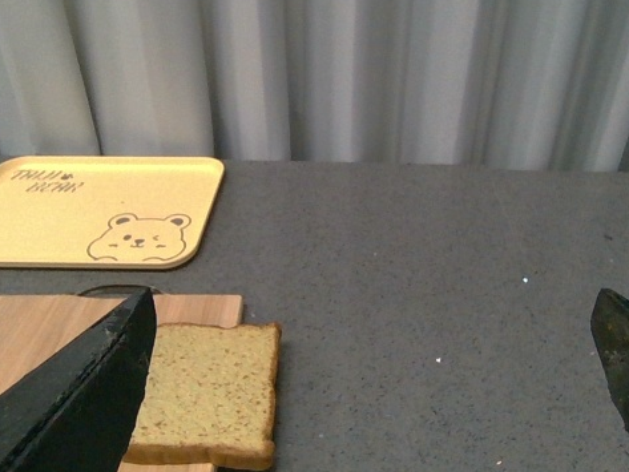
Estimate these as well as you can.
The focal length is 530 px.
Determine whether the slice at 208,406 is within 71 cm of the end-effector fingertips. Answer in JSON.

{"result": true}

